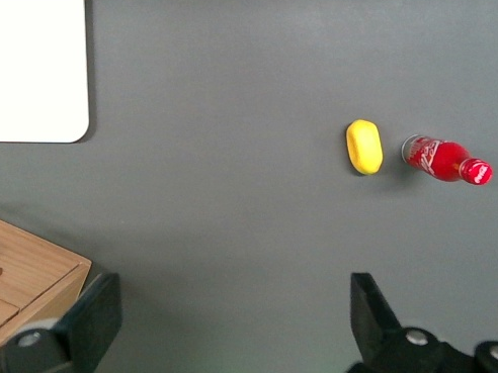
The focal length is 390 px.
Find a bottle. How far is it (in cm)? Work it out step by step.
Pixel: (443, 159)
Edge pixels: (443, 180), (451, 142)
Size in the image = √((451 − 443)² + (180 − 142)²) = 39 px
True size ≈ 4.9 cm
Depth = focal length × true size ÷ size in the image = 390 × 4.9 ÷ 39 = 49.0 cm
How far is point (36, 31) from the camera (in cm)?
58.2
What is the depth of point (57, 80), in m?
0.591
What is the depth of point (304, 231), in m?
0.614
